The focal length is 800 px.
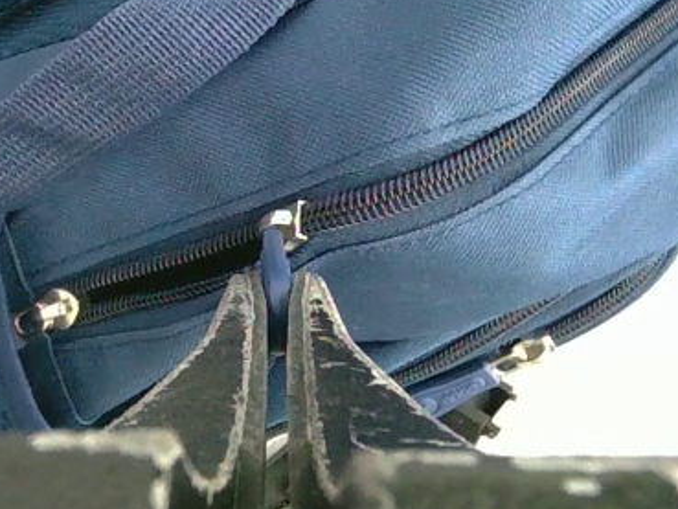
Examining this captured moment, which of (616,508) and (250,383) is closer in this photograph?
(616,508)

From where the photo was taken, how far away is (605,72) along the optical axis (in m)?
0.201

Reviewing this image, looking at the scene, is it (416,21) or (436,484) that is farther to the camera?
(416,21)

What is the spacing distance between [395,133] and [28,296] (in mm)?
100

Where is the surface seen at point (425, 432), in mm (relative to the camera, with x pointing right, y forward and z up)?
(8, 81, -17)

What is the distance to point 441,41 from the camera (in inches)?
7.13

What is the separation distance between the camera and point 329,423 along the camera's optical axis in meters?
0.082

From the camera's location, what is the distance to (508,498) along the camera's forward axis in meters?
0.035

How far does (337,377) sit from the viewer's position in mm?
96

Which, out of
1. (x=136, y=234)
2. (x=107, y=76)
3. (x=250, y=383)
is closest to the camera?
(x=250, y=383)

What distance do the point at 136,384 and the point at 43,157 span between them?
0.216ft

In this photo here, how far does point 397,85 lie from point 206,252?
61 millimetres

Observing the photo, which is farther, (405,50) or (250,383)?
(405,50)

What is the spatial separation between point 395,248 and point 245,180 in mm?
40

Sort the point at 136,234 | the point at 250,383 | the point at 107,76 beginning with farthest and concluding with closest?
the point at 136,234
the point at 107,76
the point at 250,383

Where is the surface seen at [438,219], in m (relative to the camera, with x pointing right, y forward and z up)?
(0.024, 0.193, 0.009)

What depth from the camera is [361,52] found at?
0.596 feet

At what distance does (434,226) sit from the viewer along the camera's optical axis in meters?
0.194

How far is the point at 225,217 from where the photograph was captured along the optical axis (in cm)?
18.9

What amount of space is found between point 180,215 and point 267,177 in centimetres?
2.4

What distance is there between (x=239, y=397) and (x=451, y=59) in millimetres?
116

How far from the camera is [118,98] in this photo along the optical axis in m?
0.171

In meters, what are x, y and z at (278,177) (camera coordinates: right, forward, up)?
(-0.014, 0.185, 0.018)
